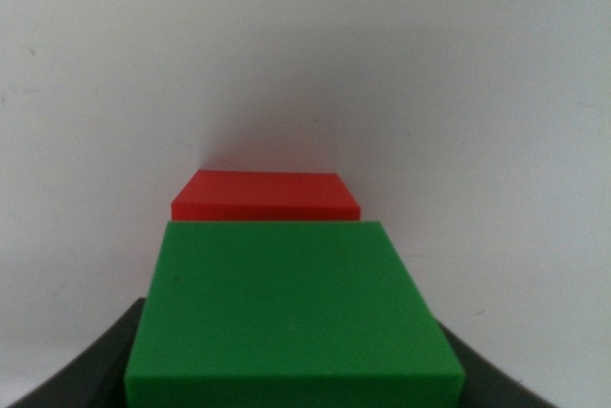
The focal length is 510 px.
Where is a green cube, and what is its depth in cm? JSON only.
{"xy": [292, 311], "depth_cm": 8.8}
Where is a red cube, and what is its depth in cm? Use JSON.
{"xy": [265, 196], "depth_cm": 14.1}
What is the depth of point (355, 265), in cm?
10.4
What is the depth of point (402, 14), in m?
0.17
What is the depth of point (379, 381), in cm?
7.7
